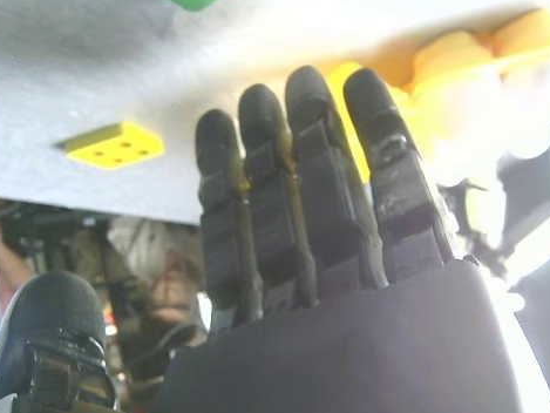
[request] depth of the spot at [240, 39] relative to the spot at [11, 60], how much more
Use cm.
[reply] About 2.3 cm.
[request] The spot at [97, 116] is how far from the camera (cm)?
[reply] About 19.4 cm.
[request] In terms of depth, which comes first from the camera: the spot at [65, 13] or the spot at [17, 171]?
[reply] The spot at [65, 13].
